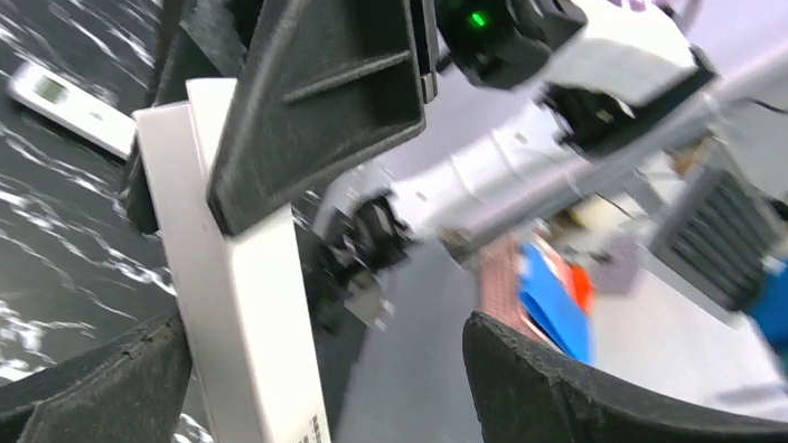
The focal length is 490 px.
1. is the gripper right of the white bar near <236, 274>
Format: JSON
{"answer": true}
